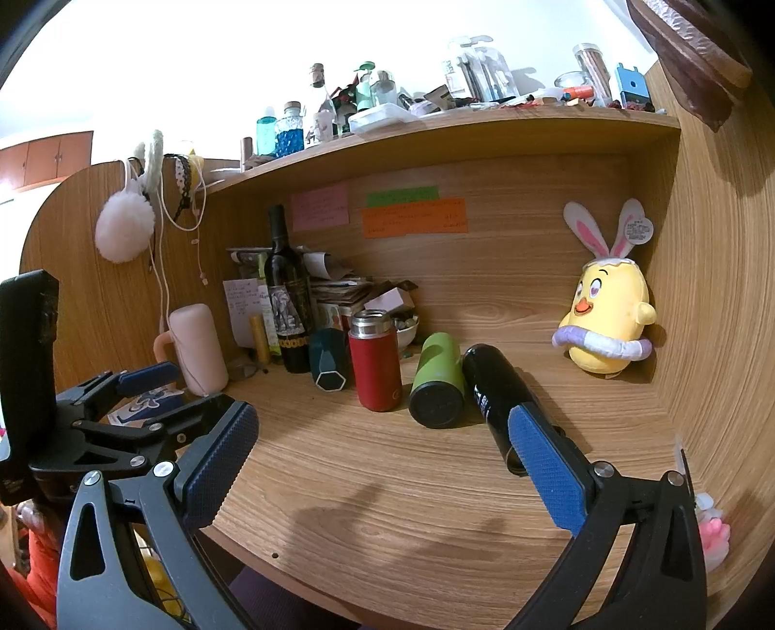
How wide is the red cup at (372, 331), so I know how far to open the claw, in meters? 0.060 m
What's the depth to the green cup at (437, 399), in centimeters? 32.7 cm
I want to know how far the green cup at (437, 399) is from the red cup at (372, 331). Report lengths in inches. 4.4 in
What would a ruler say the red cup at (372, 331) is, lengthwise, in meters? 0.134 m
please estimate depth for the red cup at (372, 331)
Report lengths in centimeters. 36.3 cm
